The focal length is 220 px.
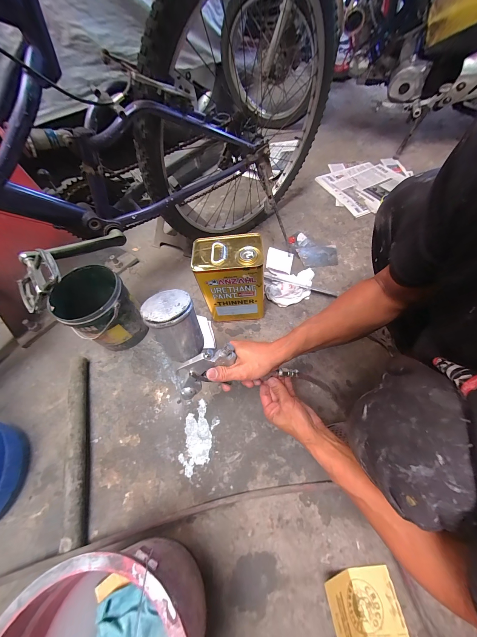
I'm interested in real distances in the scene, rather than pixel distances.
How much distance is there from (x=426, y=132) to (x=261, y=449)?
5.303ft

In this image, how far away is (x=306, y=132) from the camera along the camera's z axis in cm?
73.2

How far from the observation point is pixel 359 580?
1.382ft

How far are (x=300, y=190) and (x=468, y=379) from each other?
3.452 feet

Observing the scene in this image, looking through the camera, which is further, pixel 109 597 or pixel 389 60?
pixel 389 60

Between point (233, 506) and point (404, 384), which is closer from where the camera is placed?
point (404, 384)

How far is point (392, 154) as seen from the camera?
3.511ft

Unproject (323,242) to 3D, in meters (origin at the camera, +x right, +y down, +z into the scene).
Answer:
(0.320, -0.285, 0.845)

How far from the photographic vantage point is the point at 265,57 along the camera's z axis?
37.80 inches

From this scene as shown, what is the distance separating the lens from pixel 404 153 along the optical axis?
107.9 centimetres

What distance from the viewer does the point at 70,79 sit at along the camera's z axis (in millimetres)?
993

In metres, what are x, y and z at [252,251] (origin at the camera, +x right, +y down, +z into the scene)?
(0.032, -0.156, 0.520)

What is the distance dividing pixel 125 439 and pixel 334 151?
5.038 ft

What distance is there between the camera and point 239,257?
51.9 centimetres

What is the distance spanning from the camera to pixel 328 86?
2.073ft

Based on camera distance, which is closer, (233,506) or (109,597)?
(109,597)

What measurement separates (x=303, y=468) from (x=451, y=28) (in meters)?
1.467

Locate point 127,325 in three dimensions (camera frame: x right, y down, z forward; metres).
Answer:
(-0.309, 0.020, 0.627)

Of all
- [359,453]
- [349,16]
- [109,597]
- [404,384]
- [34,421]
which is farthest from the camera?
[349,16]

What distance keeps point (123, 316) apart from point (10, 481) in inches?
17.37

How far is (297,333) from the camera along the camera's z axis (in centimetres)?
36.7

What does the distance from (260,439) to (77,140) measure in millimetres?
719

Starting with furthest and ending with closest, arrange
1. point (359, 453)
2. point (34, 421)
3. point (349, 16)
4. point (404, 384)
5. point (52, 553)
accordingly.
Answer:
point (349, 16) > point (34, 421) > point (52, 553) > point (359, 453) > point (404, 384)
